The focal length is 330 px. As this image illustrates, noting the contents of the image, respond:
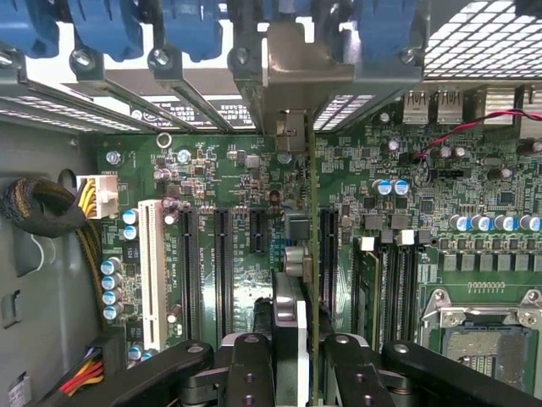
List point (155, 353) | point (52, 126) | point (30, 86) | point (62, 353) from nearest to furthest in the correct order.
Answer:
point (30, 86)
point (52, 126)
point (62, 353)
point (155, 353)

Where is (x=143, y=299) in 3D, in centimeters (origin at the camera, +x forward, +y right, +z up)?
(18.9, -7.2, -5.3)

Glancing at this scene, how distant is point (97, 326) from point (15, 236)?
0.278 feet

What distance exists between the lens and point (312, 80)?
0.277 ft

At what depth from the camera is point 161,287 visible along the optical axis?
0.194 meters

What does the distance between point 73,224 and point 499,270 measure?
0.759ft

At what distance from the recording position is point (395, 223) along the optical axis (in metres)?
0.191

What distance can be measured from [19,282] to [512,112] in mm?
235

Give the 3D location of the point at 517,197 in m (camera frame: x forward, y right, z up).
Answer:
(0.192, 0.144, 0.005)

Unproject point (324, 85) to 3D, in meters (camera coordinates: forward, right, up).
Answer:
(0.089, 0.015, 0.033)

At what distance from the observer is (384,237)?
0.177 metres

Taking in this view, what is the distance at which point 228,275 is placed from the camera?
0.199 m

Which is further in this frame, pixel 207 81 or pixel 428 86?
pixel 428 86

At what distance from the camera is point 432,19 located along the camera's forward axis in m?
0.090

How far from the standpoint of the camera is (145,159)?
0.194 meters

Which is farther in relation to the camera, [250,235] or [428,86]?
[250,235]

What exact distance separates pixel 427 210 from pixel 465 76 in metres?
0.075

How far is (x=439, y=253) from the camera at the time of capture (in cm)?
19.6

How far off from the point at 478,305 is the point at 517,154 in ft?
0.299

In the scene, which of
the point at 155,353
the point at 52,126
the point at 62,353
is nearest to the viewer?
the point at 52,126

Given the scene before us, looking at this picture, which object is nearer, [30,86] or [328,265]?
[30,86]

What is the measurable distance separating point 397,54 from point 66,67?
3.31 inches

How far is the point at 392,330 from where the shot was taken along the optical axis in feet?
0.654
